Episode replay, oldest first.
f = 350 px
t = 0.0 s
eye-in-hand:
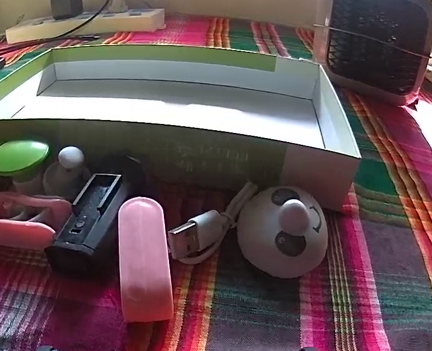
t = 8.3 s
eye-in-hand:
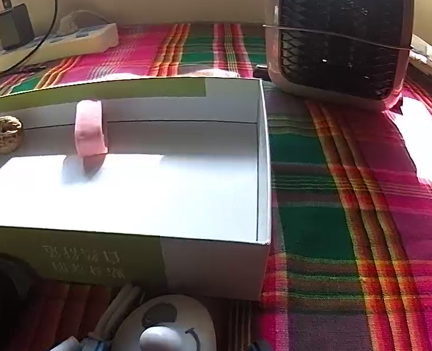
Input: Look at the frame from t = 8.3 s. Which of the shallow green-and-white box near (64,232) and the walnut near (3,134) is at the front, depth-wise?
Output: the shallow green-and-white box
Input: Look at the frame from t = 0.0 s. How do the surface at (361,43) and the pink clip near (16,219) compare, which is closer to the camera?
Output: the pink clip near (16,219)
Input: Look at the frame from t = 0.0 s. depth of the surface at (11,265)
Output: approximately 13.4 cm
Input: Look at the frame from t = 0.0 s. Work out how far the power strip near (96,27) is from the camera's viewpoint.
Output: approximately 46.9 cm
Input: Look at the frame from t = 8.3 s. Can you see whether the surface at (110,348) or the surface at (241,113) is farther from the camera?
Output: the surface at (241,113)
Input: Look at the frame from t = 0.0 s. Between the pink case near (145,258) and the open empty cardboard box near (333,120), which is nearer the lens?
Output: the pink case
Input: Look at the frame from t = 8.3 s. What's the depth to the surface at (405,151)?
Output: approximately 23.7 cm
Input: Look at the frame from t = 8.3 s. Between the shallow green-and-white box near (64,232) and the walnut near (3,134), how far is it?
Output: approximately 15.4 cm
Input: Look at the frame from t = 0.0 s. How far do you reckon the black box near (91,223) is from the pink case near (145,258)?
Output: approximately 3.2 cm
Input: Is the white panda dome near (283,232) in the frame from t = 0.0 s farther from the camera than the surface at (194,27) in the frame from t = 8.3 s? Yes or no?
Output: no
